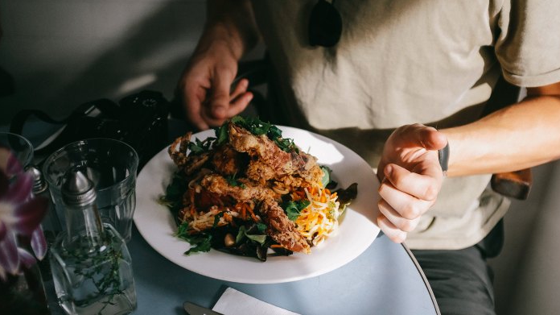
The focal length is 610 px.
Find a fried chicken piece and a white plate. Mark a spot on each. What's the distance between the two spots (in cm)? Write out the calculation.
Fried chicken piece: at (265, 210), depth ≈ 64.5 cm
White plate: at (273, 266), depth ≈ 60.6 cm
Offset across the image ≈ 5.0 cm
Depth offset = 64.5 - 60.6 = 3.9 cm
Total distance = sqrt(offset across the image^2 + depth offset^2) = sqrt(5.0^2 + 3.9^2) = 6.3 cm
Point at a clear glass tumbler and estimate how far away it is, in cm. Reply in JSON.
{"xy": [102, 175], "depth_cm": 66.7}
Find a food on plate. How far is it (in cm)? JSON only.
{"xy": [252, 192], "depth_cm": 65.8}
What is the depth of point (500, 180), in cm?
80.3
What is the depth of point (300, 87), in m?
0.88
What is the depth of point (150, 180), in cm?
69.9
